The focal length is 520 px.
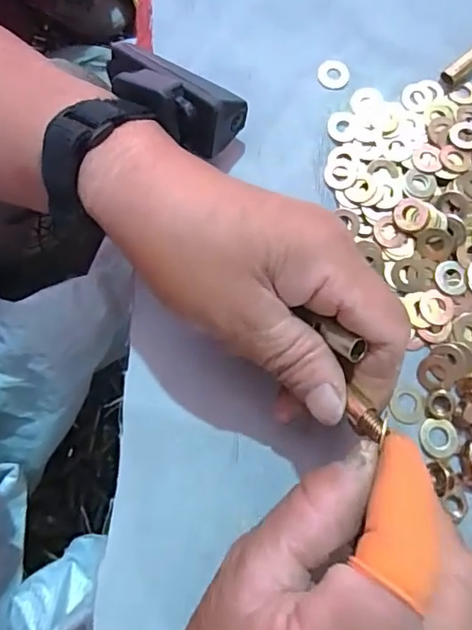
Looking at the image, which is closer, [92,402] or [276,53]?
[276,53]

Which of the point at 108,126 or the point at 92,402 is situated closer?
the point at 108,126

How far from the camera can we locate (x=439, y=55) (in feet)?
0.844

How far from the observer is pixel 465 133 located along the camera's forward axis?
0.816 ft

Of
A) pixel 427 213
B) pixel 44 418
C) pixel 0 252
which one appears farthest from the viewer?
pixel 44 418

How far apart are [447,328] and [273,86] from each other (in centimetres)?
15.3

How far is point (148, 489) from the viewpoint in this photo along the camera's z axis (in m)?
0.260

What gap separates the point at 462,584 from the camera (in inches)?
6.57

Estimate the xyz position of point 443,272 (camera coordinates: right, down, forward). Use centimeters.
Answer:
(10.1, -2.4, 24.7)

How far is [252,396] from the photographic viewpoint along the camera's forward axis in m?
0.255

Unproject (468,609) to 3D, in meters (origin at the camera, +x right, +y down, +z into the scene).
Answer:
(0.066, 0.077, 0.165)

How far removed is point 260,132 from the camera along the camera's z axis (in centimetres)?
26.0

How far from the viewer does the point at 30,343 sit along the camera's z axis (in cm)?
35.8

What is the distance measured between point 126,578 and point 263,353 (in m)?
0.119

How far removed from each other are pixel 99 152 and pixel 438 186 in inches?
6.44

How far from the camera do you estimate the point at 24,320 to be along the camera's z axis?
13.72 inches

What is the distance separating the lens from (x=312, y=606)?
161 millimetres

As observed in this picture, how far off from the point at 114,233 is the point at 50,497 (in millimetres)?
486

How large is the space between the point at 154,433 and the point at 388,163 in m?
0.173

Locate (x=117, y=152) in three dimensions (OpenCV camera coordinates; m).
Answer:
(-0.046, -0.066, 0.197)

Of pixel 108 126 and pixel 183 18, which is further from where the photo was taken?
pixel 183 18

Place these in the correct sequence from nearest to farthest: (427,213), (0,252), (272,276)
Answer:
(272,276), (427,213), (0,252)

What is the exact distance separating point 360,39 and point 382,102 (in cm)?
4.0
